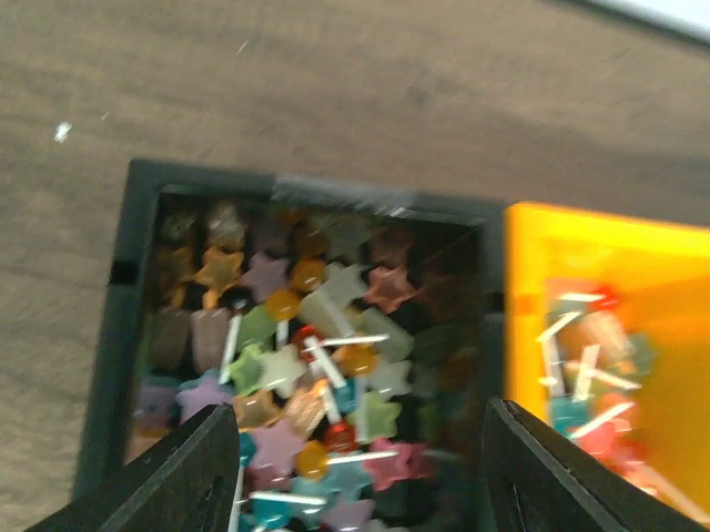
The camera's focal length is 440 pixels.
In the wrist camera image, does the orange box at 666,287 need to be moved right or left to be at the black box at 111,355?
left
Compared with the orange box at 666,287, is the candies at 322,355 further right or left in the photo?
left
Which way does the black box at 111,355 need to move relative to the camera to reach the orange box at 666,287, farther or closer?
farther
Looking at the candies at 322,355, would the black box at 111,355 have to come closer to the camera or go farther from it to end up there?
farther
